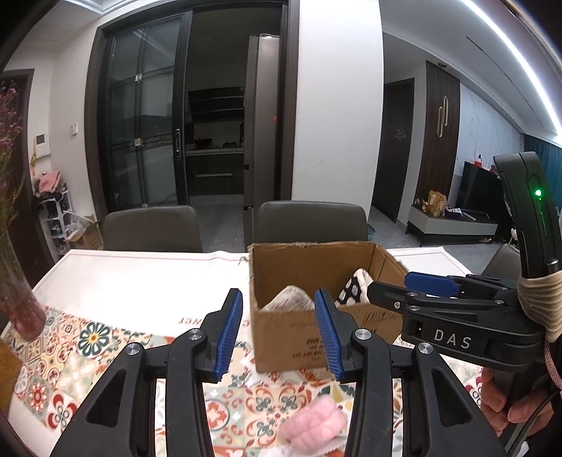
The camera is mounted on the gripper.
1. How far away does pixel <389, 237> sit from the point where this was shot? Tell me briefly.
Seen from the camera, pixel <389, 237> lies at a depth of 2.36m.
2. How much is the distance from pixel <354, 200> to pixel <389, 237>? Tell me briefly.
Between pixel <354, 200> and pixel <389, 237>, the distance is 1.24m.
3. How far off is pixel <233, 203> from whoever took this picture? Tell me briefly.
From the viewpoint of this photo, pixel <233, 203> is 3.10m away.
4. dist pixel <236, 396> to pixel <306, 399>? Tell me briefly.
Pixel <236, 396> and pixel <306, 399> sit about 0.10m from each other.
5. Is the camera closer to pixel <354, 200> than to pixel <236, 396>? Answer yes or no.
No
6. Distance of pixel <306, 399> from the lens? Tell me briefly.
Pixel <306, 399> is at a depth of 0.25m.
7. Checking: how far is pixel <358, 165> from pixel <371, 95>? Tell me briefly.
The actual distance between pixel <358, 165> and pixel <371, 95> is close to 0.51m.
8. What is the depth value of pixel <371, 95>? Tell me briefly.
Pixel <371, 95> is at a depth of 1.09m.
